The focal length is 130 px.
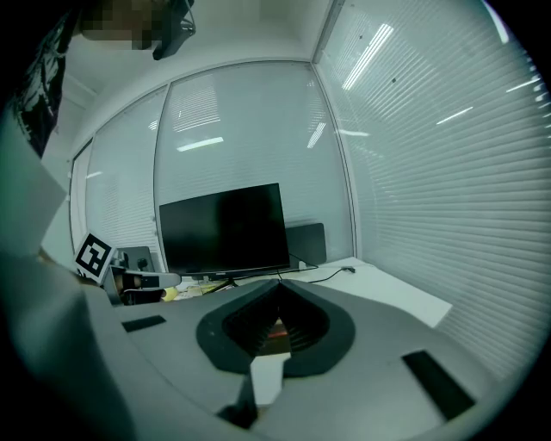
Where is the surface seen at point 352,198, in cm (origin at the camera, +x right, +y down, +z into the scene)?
(44.7, -12.5, 71.0)

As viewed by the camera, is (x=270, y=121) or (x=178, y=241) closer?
(x=178, y=241)

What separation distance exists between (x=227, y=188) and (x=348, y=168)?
2.338ft

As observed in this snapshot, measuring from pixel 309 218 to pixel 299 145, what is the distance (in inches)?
17.01

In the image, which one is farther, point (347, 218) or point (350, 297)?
point (347, 218)

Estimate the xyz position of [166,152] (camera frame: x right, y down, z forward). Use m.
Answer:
(-0.737, -0.448, 0.652)

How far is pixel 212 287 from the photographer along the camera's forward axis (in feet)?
1.926

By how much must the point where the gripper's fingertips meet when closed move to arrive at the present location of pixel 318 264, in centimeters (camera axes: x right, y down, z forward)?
(23.5, 20.2, 58.6)

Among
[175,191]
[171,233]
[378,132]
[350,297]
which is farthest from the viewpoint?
[175,191]

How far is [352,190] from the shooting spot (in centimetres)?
70.2

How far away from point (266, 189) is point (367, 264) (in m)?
0.644

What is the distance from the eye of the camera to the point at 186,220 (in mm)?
530

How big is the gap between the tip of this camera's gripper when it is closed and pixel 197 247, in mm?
560

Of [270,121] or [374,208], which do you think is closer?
[374,208]

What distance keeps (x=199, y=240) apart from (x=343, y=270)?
2.335 feet

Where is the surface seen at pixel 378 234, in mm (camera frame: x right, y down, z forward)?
(501, 76, 552)

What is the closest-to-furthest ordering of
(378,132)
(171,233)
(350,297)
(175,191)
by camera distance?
1. (350,297)
2. (378,132)
3. (171,233)
4. (175,191)

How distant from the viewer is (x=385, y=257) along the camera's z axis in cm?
51.1

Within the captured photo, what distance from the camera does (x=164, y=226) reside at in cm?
53.0

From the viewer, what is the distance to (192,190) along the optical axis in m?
0.674

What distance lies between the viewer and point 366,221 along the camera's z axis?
63.4cm

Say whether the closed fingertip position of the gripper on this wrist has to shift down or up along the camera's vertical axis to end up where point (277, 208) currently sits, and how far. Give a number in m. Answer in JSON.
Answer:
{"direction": "up", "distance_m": 0.100}

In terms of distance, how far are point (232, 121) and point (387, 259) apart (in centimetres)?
113.8

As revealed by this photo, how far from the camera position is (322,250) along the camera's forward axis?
2.263ft

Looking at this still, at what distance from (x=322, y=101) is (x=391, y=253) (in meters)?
1.018

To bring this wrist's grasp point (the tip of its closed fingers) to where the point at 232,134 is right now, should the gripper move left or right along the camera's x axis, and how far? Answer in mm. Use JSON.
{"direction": "left", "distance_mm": 258}

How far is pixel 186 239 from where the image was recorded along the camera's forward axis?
0.531 meters
